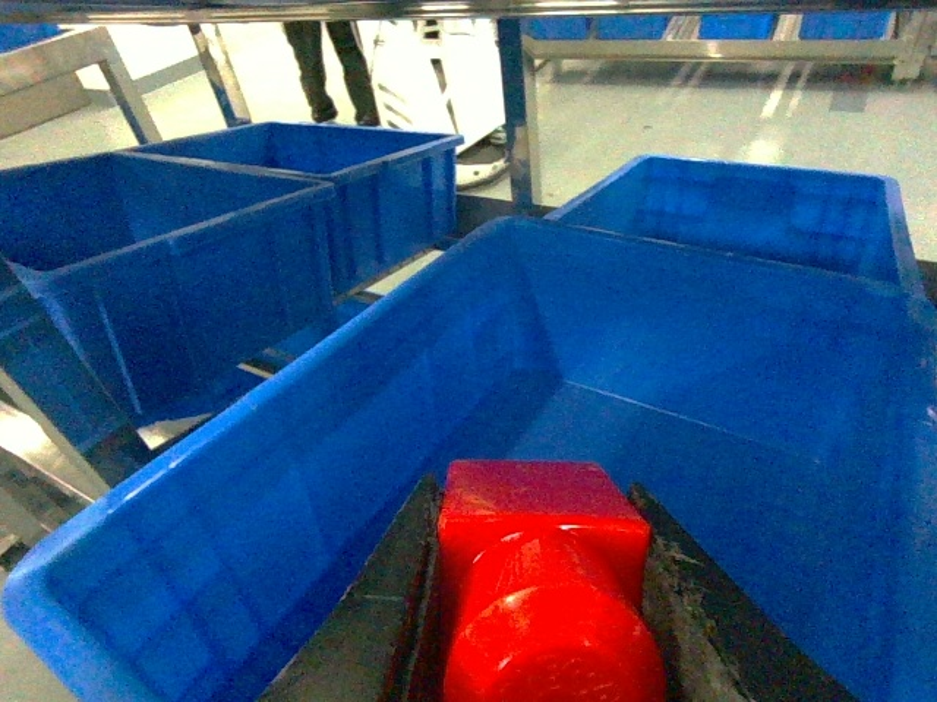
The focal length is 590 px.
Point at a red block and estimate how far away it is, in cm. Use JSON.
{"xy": [545, 541], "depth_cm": 8.1}
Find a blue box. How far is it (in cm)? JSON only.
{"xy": [827, 220], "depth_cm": 76.7}
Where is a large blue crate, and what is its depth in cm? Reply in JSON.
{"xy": [811, 351], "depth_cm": 44.0}
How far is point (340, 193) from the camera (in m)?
0.77
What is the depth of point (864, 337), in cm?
41.4
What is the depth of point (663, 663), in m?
0.07
